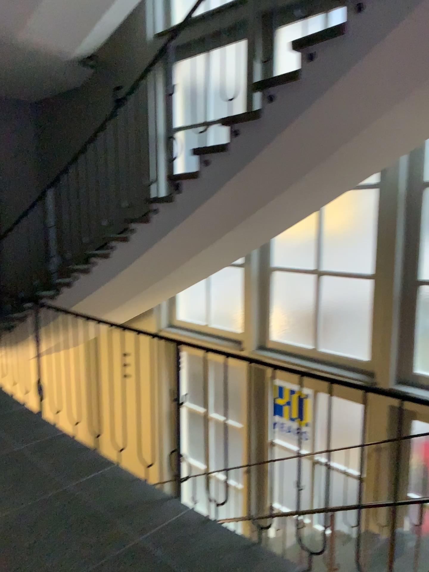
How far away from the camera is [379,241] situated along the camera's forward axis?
4406 mm

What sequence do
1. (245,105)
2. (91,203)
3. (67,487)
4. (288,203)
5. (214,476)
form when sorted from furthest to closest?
1. (91,203)
2. (288,203)
3. (245,105)
4. (67,487)
5. (214,476)

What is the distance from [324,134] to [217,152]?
0.75 metres

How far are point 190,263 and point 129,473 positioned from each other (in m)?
1.93

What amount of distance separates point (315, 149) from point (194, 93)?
3.10 ft

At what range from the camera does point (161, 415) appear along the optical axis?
2.64 metres

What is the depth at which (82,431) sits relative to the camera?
3.40 meters

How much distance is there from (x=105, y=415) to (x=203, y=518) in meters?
0.98

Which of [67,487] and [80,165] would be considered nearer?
[67,487]

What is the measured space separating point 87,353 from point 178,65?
82.8 inches

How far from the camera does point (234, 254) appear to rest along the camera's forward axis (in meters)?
4.50

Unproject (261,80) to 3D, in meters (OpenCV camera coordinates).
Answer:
(0.29, -1.19, 2.83)

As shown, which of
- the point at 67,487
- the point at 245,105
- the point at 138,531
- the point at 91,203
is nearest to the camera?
the point at 138,531

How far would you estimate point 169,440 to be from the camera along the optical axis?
2.65 metres

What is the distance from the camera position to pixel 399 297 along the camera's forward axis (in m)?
4.21

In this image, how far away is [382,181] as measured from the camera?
4.36m

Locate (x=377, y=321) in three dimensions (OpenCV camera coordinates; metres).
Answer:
(1.55, 0.40, 4.48)

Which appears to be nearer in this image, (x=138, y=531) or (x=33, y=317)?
(x=138, y=531)

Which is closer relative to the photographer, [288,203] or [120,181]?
[288,203]

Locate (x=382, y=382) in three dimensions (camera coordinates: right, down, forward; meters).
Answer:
(1.58, 0.96, 4.43)

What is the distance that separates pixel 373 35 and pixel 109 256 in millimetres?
2749

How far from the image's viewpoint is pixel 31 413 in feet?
12.8

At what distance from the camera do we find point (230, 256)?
452 centimetres
